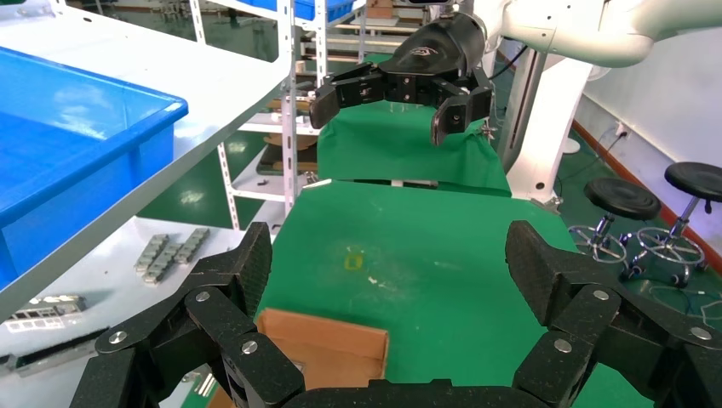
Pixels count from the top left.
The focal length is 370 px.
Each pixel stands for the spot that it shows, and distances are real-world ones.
The straight-line distance between the point at (461,177) and the point at (418,96) is 3.8 ft.
Ranking the point at (190,184) and the point at (418,96) by depth, the farther comes out as the point at (190,184).
The distance from the camera to the point at (541,143) is 6.2 ft.
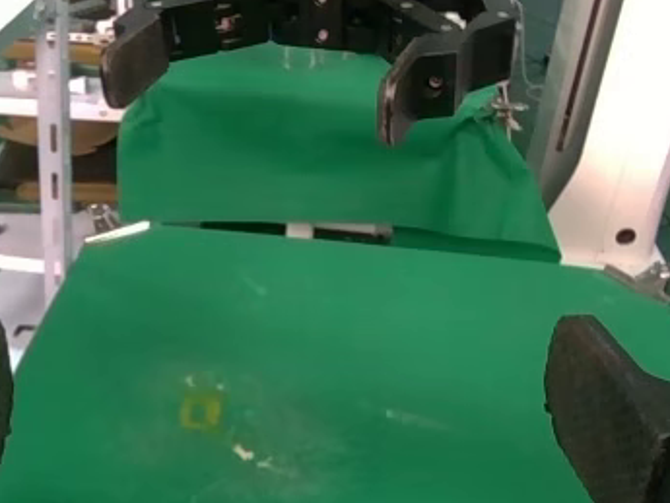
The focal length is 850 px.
The straight-line distance between the point at (628,185) and the point at (251,154) is 3.4 ft.
Ranking the point at (383,268) and the point at (432,364) by depth, the farther comes out as the point at (383,268).
The distance from the camera to the point at (628,185) is 6.8 ft.
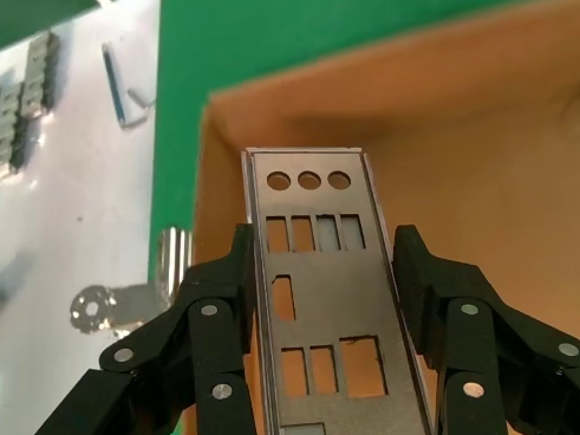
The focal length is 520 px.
The straight-line distance between the point at (10,116) and the point at (174,388) is 1.7 ft.
Ranking the point at (10,116) and the point at (369,219) by depth, the farther comes out as the point at (10,116).
The distance from the camera to the point at (214,281) is 0.4 ft.
